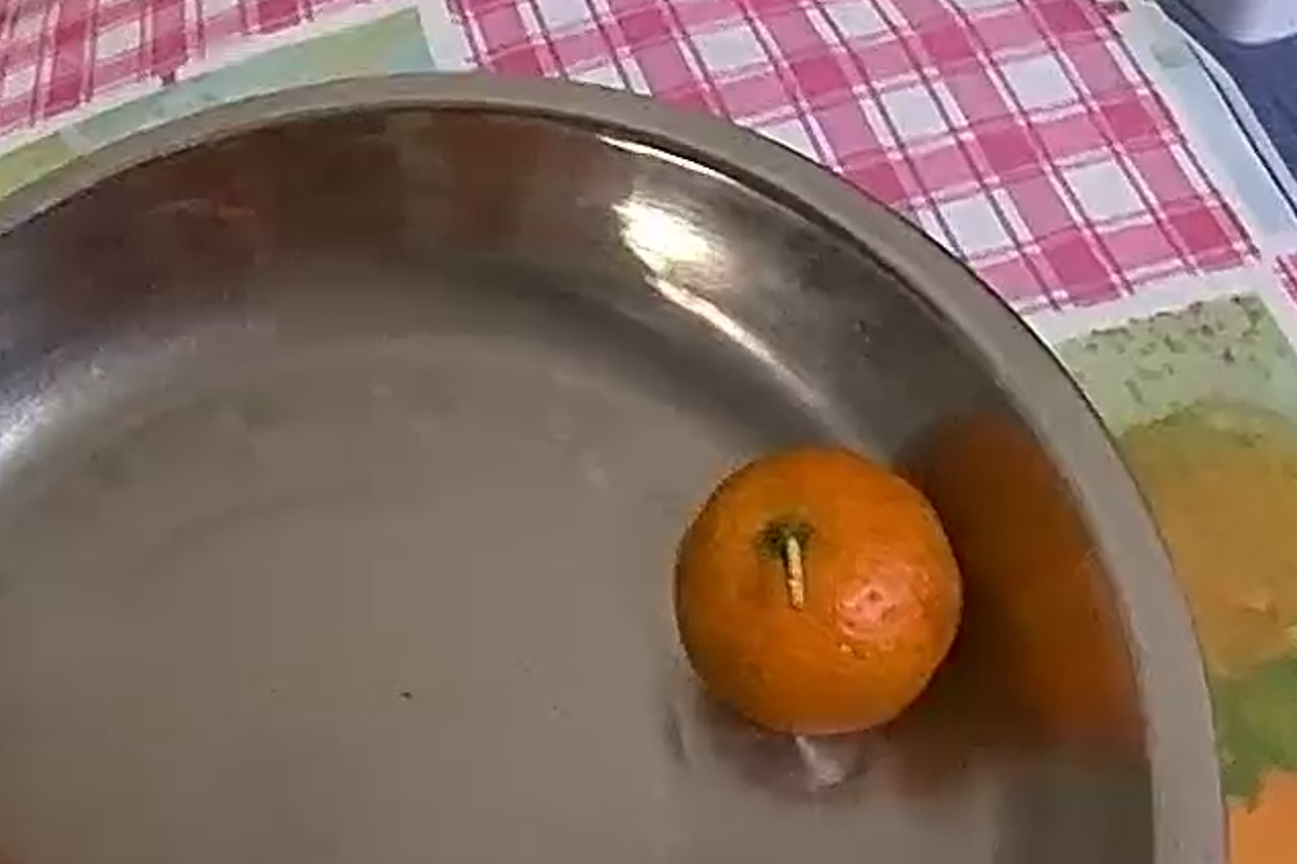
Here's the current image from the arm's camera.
Query: Give me the depth of the small orange fruit at [818, 581]. In mm, please.
Result: 145 mm
Query: Not the length, the width: how wide is the small orange fruit at [818, 581]? In mm, please.
Result: 35 mm
